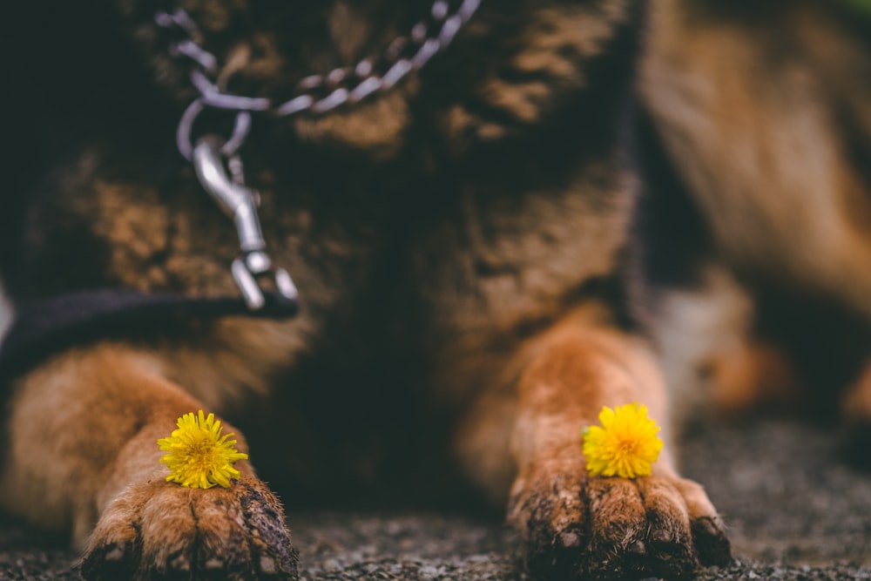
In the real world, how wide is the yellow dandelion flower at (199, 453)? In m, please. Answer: 0.029m
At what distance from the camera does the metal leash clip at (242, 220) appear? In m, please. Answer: 0.591m
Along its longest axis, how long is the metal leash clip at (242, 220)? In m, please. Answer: 0.077m
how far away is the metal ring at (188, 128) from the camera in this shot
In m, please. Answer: 0.621m
